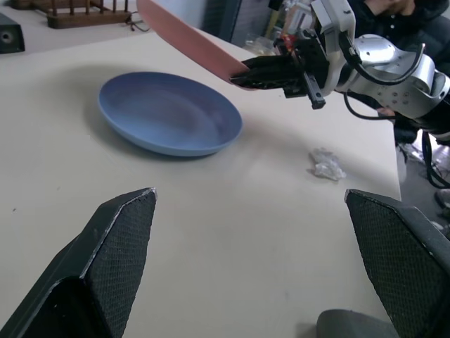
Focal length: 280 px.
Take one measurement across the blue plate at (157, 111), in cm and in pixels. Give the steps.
Real size: about 18.2 cm
Edge pixels: (98, 94), (238, 135)
Size in the image = sqrt((238 - 98)^2 + (135 - 94)^2) = 146 px
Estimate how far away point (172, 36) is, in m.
0.315
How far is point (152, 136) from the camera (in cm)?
33.5
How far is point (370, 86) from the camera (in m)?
0.354
